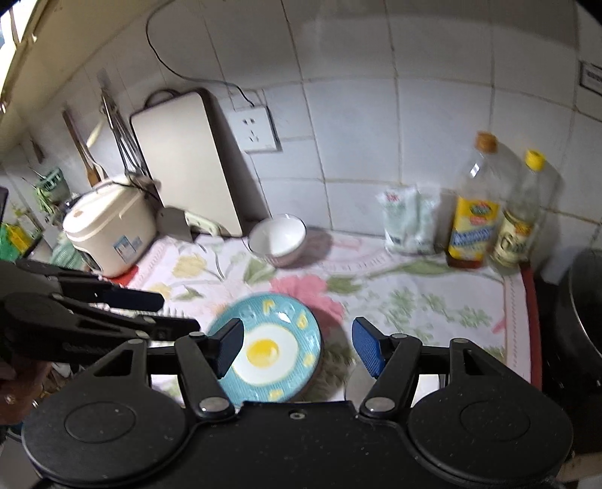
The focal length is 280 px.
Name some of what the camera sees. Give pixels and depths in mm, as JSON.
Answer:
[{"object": "rice cooker", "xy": [109, 225], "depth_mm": 597}]

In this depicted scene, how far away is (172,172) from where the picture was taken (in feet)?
2.013

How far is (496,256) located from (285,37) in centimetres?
52.3

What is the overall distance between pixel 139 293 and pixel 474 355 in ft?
0.775

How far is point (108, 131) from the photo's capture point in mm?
620

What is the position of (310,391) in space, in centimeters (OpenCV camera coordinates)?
(2.0, 19.8, 39.1)

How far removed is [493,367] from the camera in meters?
0.066

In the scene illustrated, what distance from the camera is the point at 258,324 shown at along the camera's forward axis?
46.9 cm

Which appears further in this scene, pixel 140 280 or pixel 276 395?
pixel 140 280

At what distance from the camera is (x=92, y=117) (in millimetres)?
592

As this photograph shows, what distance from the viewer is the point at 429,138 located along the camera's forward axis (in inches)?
15.04

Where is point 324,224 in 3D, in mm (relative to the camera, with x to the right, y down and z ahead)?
(61, -80, 619)

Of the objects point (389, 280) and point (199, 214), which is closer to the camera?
point (389, 280)

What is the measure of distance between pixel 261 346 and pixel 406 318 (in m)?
0.244

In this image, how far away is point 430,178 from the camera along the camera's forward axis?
436mm

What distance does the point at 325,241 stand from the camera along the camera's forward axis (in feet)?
1.967

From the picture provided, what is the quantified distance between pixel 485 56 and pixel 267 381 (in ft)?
1.879

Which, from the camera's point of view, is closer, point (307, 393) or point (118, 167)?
point (307, 393)
